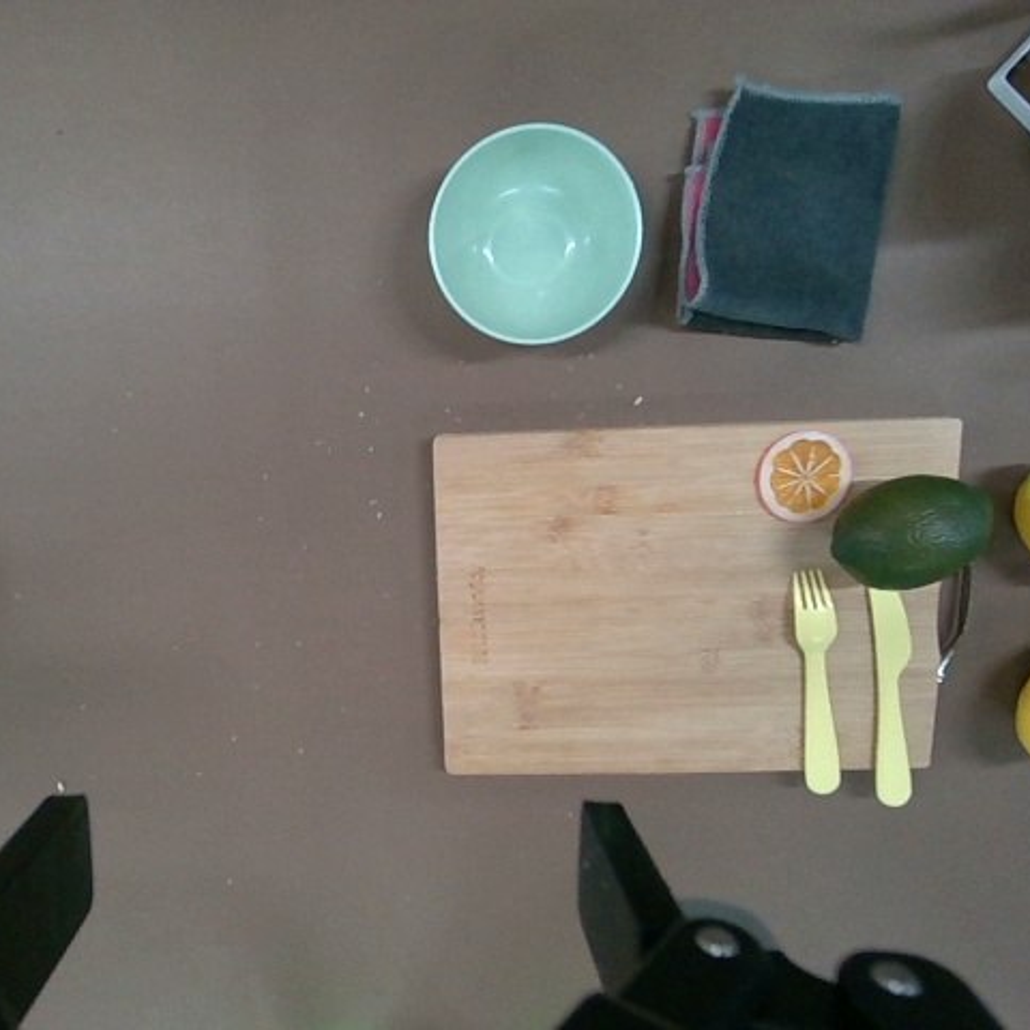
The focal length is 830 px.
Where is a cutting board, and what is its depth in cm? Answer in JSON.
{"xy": [614, 567], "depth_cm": 54.3}
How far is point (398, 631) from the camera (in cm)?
58.1
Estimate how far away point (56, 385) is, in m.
0.564
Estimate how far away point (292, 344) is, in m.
0.546
